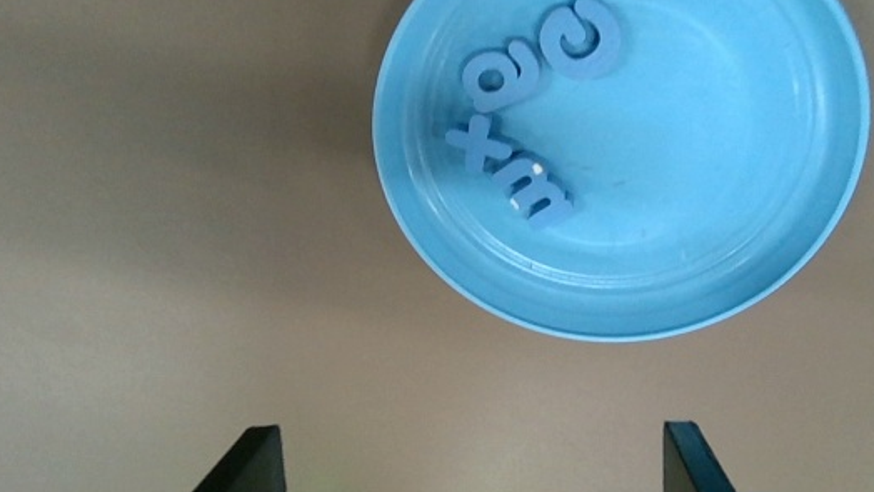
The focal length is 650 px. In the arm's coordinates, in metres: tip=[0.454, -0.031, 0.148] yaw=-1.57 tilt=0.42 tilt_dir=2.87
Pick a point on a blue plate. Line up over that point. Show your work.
Blue plate: at (691, 164)
Spot straight below the gripper: (525, 177)
Offset right in the image ≈ 0.072 m
Offset up in the image ≈ 0.007 m
Image right, in the arm's axes = (cos(yaw), sin(yaw)) = (cos(-1.57), sin(-1.57)) = (0.001, -1.000)
Image up, in the arm's axes = (-sin(yaw), cos(yaw)) = (1.000, 0.001)
Move = offset right · image right + offset up · image up = 0.072 · (0.001, -1.000) + 0.007 · (1.000, 0.001) = (0.007, -0.072) m
Goal = tip + move = (0.454, -0.031) + (0.007, -0.072) = (0.461, -0.103) m
Distance to move = √(0.007² + (-0.072)²) = 0.072 m
Lined up before moving (within 0.02 m)? 0.072 ≥ 0.02, so no
